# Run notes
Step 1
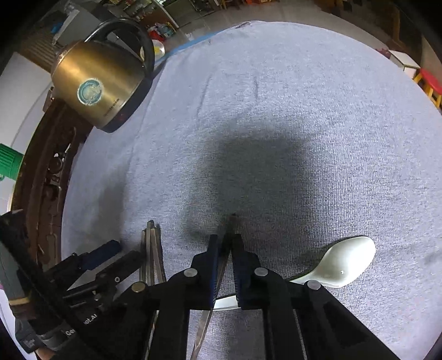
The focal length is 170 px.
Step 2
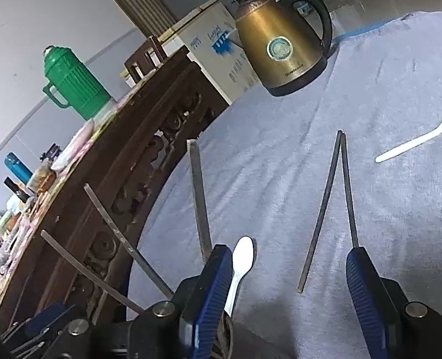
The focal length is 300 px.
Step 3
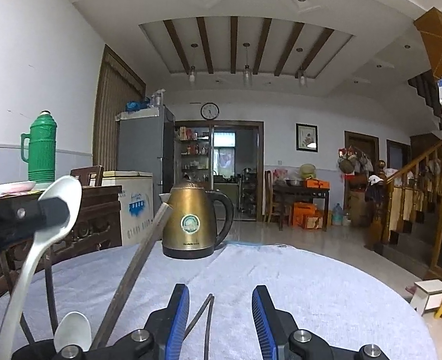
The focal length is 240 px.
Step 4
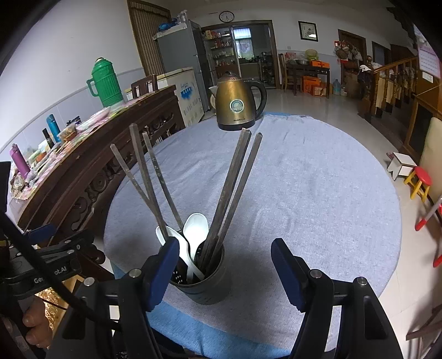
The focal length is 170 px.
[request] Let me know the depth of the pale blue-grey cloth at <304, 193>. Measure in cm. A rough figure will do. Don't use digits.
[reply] thirty-five centimetres
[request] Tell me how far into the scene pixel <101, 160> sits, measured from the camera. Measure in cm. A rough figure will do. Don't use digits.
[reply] forty-three centimetres
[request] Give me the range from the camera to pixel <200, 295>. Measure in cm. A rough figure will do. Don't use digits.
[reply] eighteen centimetres
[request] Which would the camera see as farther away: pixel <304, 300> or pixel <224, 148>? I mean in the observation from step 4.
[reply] pixel <224, 148>
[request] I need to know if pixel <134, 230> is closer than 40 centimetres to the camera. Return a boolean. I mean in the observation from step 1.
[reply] true
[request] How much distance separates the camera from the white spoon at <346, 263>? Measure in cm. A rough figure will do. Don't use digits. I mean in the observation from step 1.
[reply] nine centimetres
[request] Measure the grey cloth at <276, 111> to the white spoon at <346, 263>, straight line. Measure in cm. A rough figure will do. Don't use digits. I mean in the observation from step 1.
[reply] fifteen centimetres
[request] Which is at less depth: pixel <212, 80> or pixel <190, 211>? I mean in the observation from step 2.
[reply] pixel <190, 211>
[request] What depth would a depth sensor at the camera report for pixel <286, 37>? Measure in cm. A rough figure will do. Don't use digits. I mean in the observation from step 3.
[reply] two hundred eighty-two centimetres
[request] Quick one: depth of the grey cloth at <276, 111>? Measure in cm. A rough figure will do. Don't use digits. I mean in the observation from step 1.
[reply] fifteen centimetres
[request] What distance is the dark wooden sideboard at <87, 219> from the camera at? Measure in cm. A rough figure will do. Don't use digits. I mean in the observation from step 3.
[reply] seventy-five centimetres
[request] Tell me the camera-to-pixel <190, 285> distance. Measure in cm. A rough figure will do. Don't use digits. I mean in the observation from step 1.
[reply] seven centimetres
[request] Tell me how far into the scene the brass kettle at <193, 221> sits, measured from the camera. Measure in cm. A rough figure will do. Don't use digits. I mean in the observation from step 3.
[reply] sixty-four centimetres
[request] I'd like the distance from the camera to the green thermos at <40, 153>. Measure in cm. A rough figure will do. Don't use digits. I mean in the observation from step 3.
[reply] seventy-five centimetres
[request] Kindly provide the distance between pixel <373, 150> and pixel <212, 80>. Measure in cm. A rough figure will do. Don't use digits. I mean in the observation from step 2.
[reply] one hundred sixty-one centimetres
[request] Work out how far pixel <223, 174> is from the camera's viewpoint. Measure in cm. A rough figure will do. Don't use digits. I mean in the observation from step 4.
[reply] forty-four centimetres
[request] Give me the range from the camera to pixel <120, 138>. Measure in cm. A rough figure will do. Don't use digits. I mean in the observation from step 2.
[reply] seventy centimetres
